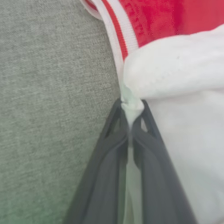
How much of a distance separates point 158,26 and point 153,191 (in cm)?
8.6

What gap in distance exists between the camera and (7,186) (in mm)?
101

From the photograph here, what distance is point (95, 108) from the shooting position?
10.9 centimetres

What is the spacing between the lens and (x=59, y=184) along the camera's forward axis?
0.101 metres

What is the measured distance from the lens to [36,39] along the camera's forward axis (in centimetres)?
11.9

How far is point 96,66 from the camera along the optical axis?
0.115 m

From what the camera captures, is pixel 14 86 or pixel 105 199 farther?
pixel 14 86

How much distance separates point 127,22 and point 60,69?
0.042 m

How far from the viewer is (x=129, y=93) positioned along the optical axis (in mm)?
95

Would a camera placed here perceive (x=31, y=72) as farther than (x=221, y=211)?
Yes

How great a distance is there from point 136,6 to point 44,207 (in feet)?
0.352

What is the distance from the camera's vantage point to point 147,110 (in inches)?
3.61

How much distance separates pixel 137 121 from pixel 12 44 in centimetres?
8.0

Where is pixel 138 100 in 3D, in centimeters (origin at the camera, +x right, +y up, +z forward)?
(1.2, 0.5, 9.4)

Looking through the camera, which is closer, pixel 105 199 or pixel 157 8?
pixel 105 199

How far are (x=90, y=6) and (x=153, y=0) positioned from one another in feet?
0.118

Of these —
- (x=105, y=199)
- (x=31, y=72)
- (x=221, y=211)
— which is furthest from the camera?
(x=31, y=72)

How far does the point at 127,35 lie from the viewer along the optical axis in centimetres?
10.8

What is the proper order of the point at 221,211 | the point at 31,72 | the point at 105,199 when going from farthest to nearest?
the point at 31,72
the point at 221,211
the point at 105,199

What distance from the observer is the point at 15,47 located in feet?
0.386

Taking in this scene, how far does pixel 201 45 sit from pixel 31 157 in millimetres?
96

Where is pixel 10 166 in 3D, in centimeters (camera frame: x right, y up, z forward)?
(-4.3, -2.3, 10.3)

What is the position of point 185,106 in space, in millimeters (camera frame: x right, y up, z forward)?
(36, 3, 103)
